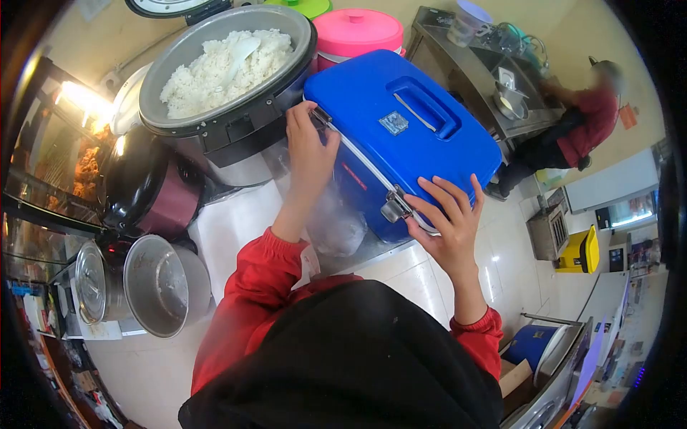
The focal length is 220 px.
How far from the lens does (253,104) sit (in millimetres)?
267

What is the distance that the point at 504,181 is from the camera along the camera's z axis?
1.410 metres

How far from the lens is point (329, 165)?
289 mm

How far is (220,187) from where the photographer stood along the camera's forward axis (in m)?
0.567

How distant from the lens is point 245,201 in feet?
1.748

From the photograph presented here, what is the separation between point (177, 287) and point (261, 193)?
34.8 cm

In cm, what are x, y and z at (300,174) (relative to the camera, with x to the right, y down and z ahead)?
(-5.0, -5.0, 28.4)

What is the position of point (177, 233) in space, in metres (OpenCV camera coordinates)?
(-0.405, 0.053, 0.448)

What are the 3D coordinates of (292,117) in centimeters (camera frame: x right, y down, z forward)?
(-6.2, -13.0, 27.6)

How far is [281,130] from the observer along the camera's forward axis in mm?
308

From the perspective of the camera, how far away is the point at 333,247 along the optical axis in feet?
1.580

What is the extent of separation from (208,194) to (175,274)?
0.240m

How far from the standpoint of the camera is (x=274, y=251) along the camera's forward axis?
296 millimetres

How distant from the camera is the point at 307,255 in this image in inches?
19.83
